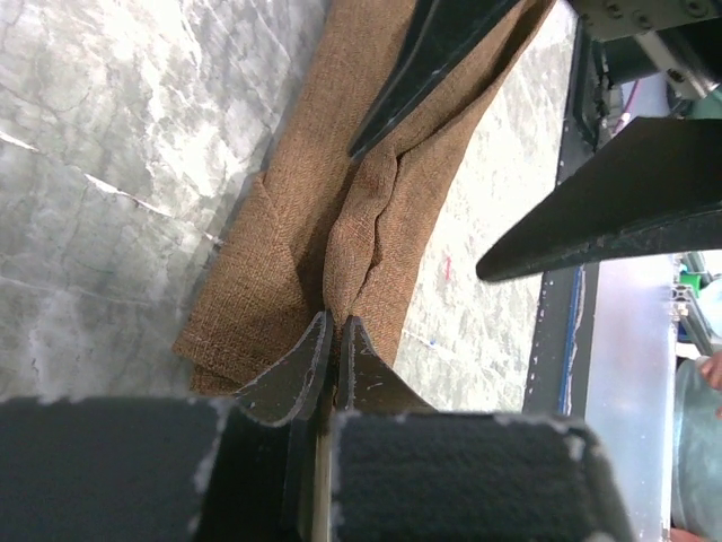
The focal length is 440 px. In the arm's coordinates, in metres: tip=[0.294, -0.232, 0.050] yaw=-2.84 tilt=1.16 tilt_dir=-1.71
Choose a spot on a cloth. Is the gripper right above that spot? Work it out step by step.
Cloth: pixel (329, 232)
Going straight down, the gripper lands at: (304, 324)
Offset right in the image ≈ 0.015 m
Offset up in the image ≈ 0.037 m
Image right, in the arm's axes = (cos(yaw), sin(yaw)) = (cos(-2.84), sin(-2.84)) = (-0.955, -0.297)
Image up, in the arm's axes = (-sin(yaw), cos(yaw)) = (0.297, -0.955)
Move = offset right · image right + offset up · image up = 0.015 · (-0.955, -0.297) + 0.037 · (0.297, -0.955) = (-0.003, -0.040) m
Target = tip + move = (0.294, -0.232) + (-0.003, -0.040) = (0.291, -0.272) m
Distance to move = √((-0.003)² + (-0.040)²) = 0.040 m
Lined up (within 0.02 m)? 0.040 ≥ 0.02, so no
